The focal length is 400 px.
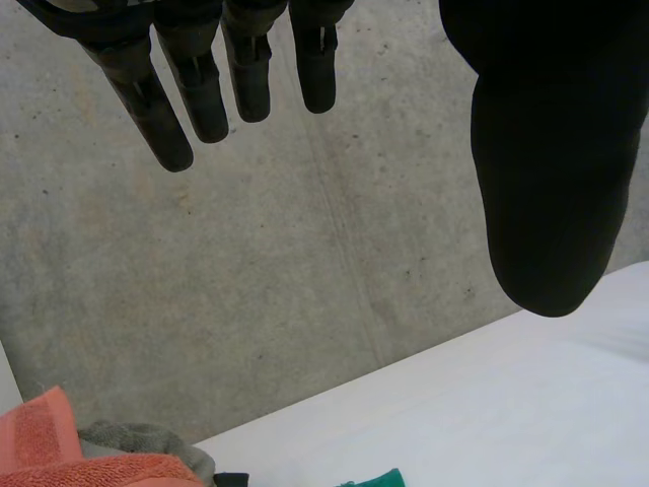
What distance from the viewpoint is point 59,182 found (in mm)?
626

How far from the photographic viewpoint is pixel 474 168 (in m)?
0.788

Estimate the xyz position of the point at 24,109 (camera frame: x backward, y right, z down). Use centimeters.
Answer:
(-61.6, -46.9, -21.5)

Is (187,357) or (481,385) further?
(187,357)

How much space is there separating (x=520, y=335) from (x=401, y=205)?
312 mm

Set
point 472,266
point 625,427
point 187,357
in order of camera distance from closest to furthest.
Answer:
1. point 625,427
2. point 187,357
3. point 472,266

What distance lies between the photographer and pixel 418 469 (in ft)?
1.405

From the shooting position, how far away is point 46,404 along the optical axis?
0.375m

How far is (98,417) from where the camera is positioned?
0.639 metres

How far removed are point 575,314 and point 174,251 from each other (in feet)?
2.323

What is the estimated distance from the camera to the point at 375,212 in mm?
742

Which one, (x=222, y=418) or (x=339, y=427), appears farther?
(x=222, y=418)

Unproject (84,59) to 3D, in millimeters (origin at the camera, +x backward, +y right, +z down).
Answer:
(-634, -387, -302)

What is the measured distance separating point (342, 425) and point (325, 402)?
0.344ft

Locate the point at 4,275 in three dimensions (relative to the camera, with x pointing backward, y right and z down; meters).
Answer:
(-0.611, -0.497, 0.044)

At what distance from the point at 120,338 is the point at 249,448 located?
0.903ft

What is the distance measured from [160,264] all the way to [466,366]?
0.526 metres

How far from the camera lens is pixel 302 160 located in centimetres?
71.2

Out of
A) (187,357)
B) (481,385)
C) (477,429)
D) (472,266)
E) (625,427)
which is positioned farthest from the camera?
(472,266)

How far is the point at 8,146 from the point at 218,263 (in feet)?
1.199

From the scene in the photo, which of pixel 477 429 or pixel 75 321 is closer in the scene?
pixel 477 429

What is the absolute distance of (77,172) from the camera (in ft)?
2.074

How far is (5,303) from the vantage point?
0.611m
